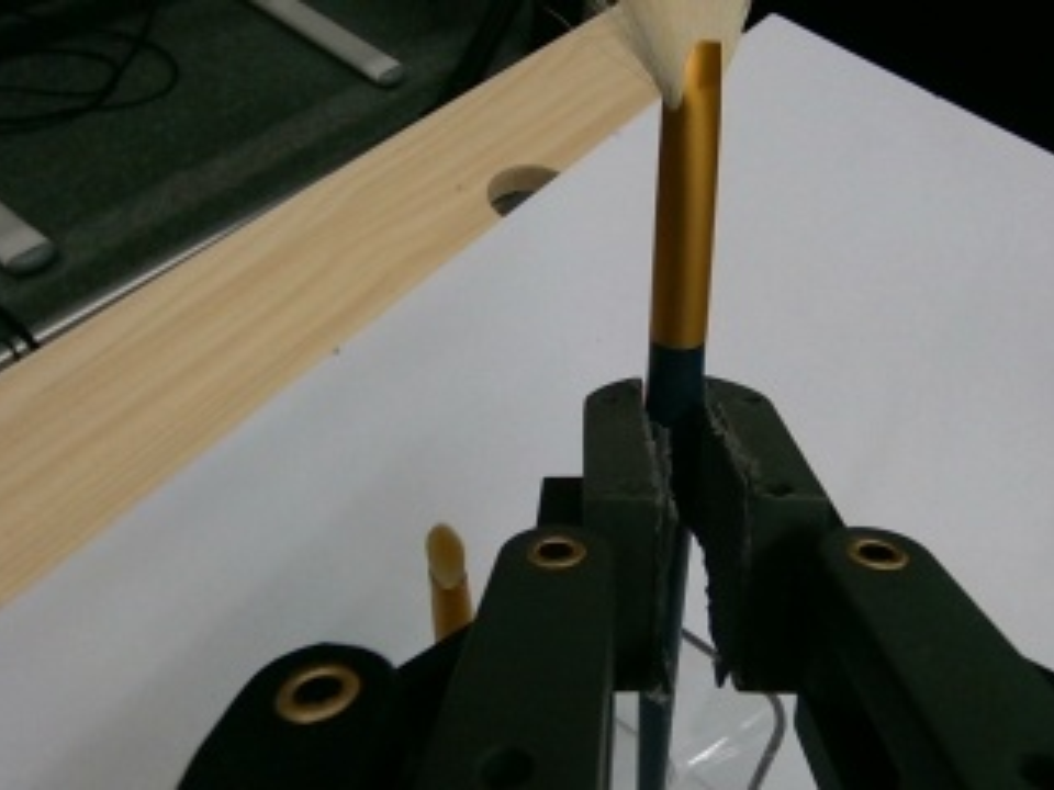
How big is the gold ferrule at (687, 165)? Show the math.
Actual size ≈ 3.6 cm
Edges: (678, 347), (694, 52)
Apparent size = √((694 − 678)² + (347 − 52)²) = 295 px
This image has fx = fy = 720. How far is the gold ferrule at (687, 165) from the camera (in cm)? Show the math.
Depth = focal length × actual size ÷ apparent size = 720 × 3.6 ÷ 295 = 8.8 cm
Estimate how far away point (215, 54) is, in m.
1.413
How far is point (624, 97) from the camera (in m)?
0.445
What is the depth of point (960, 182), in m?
0.416
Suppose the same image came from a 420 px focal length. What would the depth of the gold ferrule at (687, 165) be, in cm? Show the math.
Depth = focal length × actual size ÷ apparent size = 420 × 3.6 ÷ 295 = 5.1 cm
